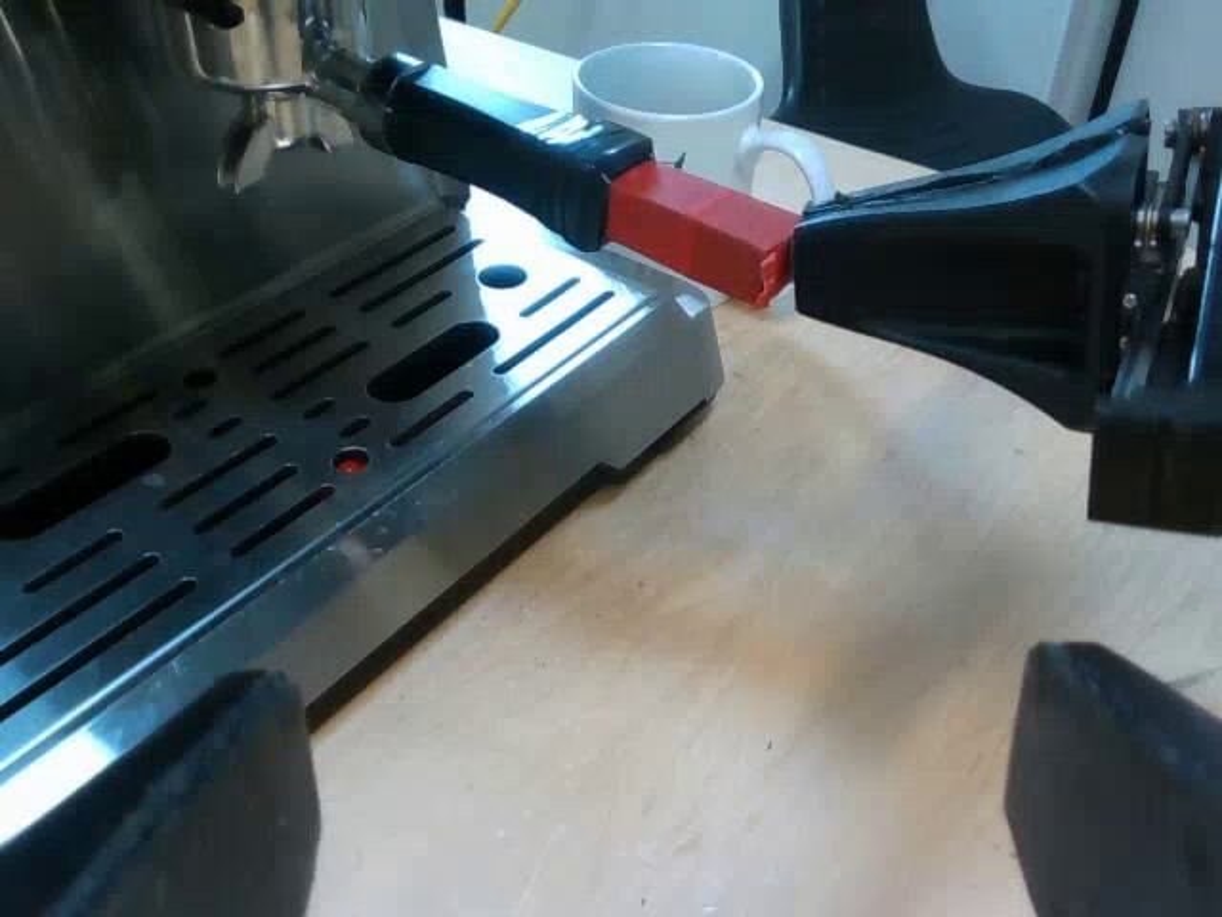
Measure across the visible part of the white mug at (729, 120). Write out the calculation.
Actual size ≈ 11.3 cm
Edges: (581, 63), (822, 157)
Size in the image = √((822 - 581)² + (157 - 63)²) = 259 px
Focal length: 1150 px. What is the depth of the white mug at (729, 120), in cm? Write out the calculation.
Distance = focal length · actual size / size in the image = 1150 · 11.3 / 259 = 50.2 cm
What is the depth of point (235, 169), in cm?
34.7
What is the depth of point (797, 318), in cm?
52.7
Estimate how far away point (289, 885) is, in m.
0.112
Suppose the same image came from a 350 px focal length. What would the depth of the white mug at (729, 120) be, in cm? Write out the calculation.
Distance = focal length · actual size / size in the image = 350 · 11.3 / 259 = 15.3 cm
